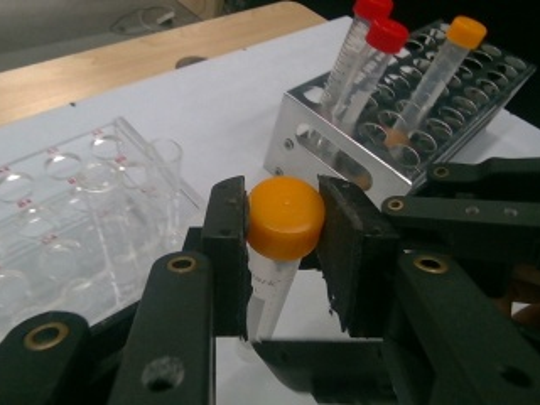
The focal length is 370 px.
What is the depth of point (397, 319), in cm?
7.5
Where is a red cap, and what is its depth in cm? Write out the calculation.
Pixel: (387, 36)
Edge pixels: (370, 27), (402, 43)
Span in pixels = √((402 − 370)² + (43 − 27)²) = 36 px
True span ≈ 1.9 cm
Depth = focal length × true span / span in pixels = 370 × 1.9 / 36 = 19.5 cm
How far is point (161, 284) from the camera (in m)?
0.068
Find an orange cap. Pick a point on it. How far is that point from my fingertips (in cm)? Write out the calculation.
Where the fingertips would meet: pixel (275, 226), depth ≈ 11.4 cm
Orange cap: pixel (466, 29), depth ≈ 22.6 cm
Forward = object depth − fingertip depth = 22.6 − 11.4 = 11.2 cm
Right of the fingertips ≈ 12.9 cm
Down from the fingertips ≈ -11.5 cm
Straight-line distance = √(forward² + right² + down²) = √(11.2² + 12.9² + (-11.5)²) = 20.6 cm
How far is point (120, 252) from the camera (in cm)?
16.1
